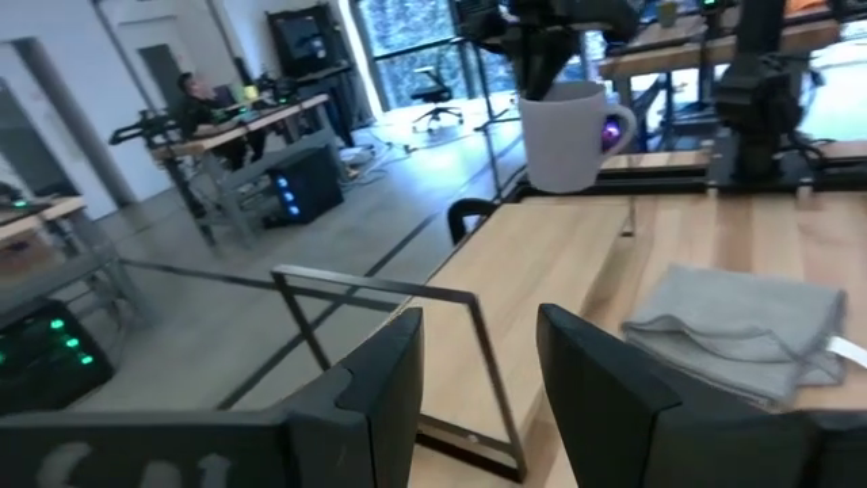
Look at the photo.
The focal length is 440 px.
Query: Sideways adjustment for the grey cloth at 738,327? Reply in plain English.
Result: Measured left/right from the fingertips, the grey cloth at 738,327 sits 26.7 centimeters right.
Query: I want to know how far the grey cloth at 738,327 is from the camera. Reply in plain English.
Result: In this image, the depth of the grey cloth at 738,327 is roughly 40.2 centimeters.
Query: In camera terms, does the TCP go up or down to point at the grey cloth at 738,327? Reply in plain English.
Result: In the gripper's camera frame, the direction toward the grey cloth at 738,327 is down.
